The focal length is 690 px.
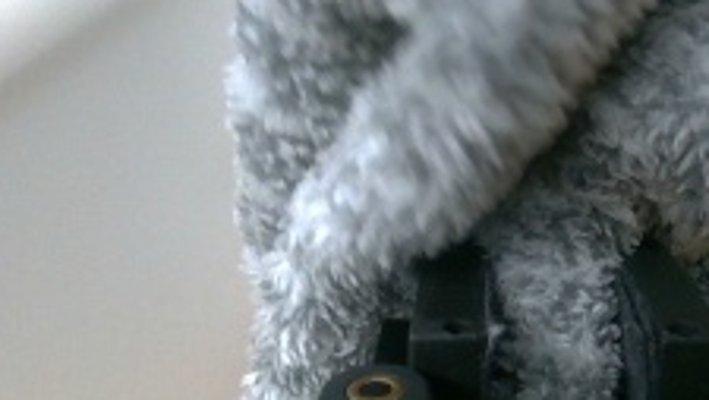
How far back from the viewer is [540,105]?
0.082 metres

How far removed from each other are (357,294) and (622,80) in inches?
1.76

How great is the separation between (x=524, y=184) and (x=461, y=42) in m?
0.023

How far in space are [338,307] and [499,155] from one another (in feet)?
0.094

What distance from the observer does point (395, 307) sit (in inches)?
3.62

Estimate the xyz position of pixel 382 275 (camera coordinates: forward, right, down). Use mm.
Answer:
(89, 4, 10)

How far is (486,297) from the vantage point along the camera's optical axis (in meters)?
0.084

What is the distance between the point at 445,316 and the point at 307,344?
0.023m

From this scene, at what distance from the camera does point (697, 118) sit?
0.276 feet

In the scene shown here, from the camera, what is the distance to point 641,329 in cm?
7.7

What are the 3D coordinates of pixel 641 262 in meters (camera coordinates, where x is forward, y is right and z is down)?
(0.086, 0.038, 0.008)

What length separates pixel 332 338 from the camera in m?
0.093

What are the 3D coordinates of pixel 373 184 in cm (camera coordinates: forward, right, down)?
(8.5, 0.3, -0.2)

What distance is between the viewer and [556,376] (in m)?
0.084

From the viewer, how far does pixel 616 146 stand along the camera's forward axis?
8.7 cm

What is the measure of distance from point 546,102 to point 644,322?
0.029 m

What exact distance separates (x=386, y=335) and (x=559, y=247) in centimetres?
2.6

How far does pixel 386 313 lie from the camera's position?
0.092 meters
